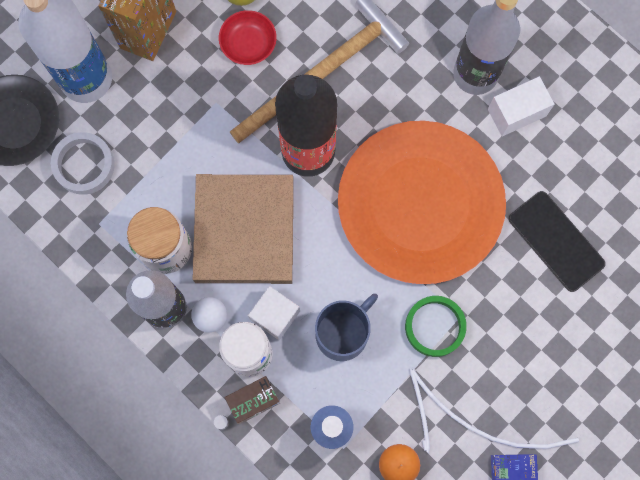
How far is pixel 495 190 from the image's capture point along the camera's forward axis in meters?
1.64

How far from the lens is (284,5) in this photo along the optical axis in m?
1.73

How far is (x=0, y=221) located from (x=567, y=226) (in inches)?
55.13

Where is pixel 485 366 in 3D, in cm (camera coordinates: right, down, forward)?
(25.9, 19.8, 160.5)

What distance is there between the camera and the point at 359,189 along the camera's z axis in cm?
164.9

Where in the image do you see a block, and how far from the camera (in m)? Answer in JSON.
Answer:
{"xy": [520, 106], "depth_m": 1.624}

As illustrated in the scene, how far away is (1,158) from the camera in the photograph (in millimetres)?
1658

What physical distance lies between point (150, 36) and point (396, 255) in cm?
52.7

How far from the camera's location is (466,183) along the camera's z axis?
1657 mm

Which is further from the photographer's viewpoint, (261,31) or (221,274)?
(261,31)

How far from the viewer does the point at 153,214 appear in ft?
4.99

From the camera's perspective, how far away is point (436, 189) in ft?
5.44

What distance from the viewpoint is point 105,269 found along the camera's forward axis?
1637mm

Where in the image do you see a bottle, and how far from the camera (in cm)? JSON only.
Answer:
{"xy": [307, 124], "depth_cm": 142.4}

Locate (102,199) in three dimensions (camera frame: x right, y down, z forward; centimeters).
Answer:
(-35.2, -6.6, 165.9)

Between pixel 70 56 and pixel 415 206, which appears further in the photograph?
pixel 415 206

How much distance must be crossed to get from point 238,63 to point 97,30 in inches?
9.84

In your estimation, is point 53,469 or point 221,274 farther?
point 53,469

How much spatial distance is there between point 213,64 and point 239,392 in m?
0.55
